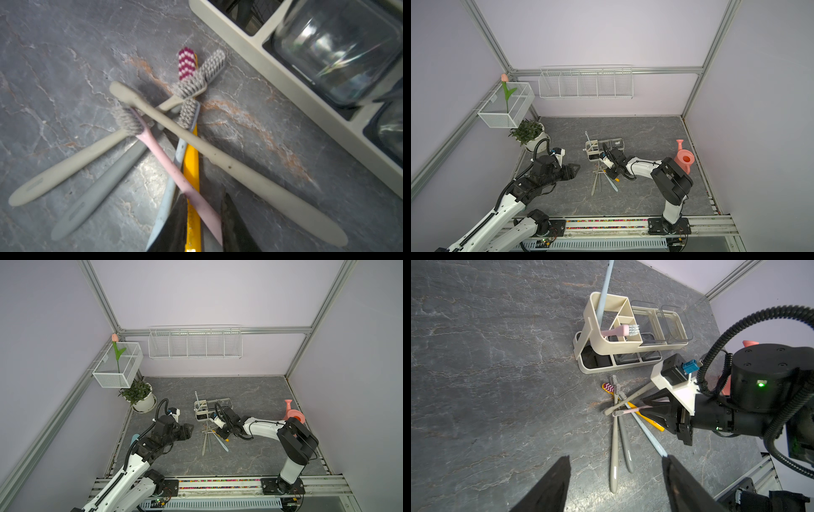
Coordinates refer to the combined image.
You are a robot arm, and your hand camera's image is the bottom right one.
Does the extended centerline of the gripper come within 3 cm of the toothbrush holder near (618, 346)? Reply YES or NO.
NO
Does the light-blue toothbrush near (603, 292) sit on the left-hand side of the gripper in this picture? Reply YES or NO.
YES
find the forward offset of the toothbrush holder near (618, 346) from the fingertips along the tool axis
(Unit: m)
0.151 m
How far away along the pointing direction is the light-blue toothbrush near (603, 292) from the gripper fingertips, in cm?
17.9 cm
